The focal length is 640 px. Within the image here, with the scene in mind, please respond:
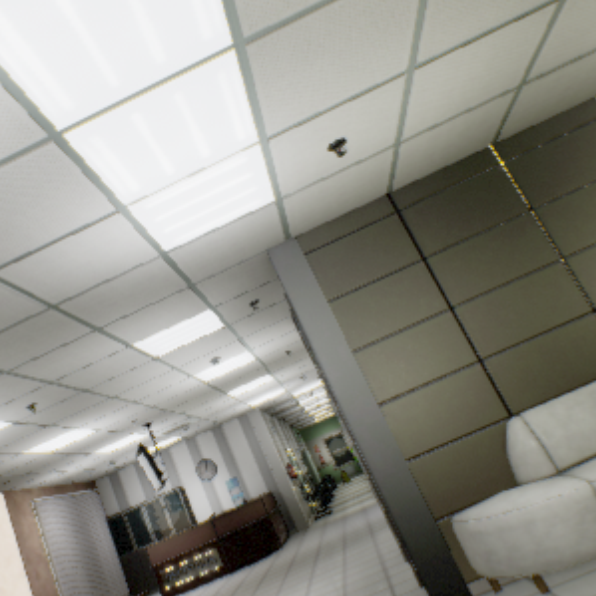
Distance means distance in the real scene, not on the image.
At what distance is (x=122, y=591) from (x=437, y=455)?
43.1 feet

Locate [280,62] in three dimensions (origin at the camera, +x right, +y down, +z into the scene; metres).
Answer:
(-0.11, -1.24, 3.36)

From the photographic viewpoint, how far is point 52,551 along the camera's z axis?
1306 cm

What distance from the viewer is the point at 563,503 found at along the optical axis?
4571 millimetres

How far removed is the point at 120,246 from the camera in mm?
4480

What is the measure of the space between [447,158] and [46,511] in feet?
39.1

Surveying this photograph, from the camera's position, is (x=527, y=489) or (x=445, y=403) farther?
(x=445, y=403)

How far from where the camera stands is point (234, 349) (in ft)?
30.6

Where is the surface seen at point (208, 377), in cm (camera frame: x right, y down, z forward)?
(-153, 132, 1045)

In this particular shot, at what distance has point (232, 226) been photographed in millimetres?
5071

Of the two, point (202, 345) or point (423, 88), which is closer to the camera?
point (423, 88)

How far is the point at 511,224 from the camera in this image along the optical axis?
589 centimetres

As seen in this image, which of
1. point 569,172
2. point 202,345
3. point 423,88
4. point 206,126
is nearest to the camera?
point 206,126

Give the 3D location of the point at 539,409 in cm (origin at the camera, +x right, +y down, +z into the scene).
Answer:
(187, 89, 541)

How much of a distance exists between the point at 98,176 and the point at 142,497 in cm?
1530

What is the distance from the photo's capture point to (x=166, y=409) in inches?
458

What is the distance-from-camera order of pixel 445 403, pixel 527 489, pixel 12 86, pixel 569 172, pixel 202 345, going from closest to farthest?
pixel 12 86
pixel 527 489
pixel 445 403
pixel 569 172
pixel 202 345

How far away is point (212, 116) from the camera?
11.5 ft

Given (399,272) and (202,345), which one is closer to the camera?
(399,272)

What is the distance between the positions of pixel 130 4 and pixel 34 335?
3596 mm

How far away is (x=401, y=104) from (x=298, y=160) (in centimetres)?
79

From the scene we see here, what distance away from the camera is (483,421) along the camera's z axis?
552cm

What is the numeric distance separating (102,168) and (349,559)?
7.55 meters
